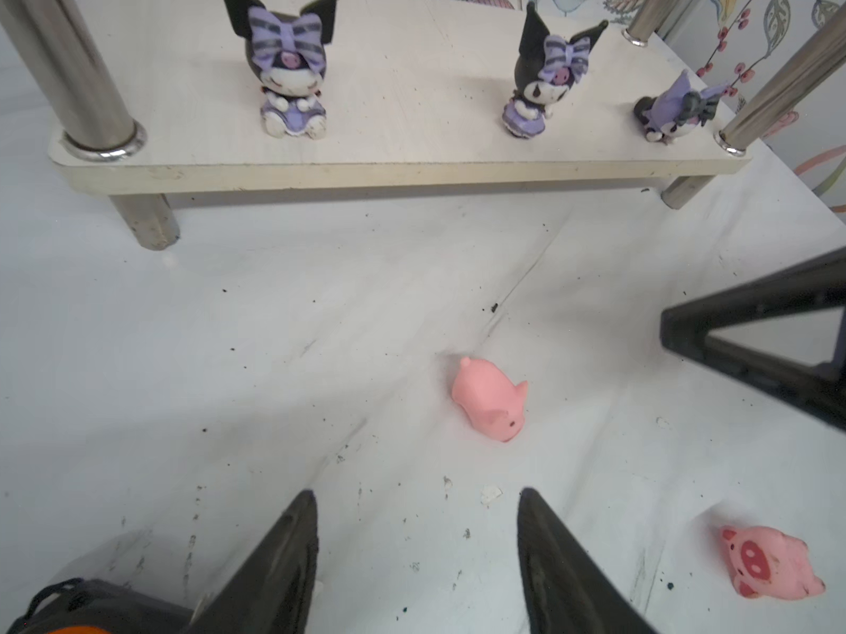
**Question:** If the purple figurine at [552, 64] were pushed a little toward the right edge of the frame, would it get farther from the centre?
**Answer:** yes

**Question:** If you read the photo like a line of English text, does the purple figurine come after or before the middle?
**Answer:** after

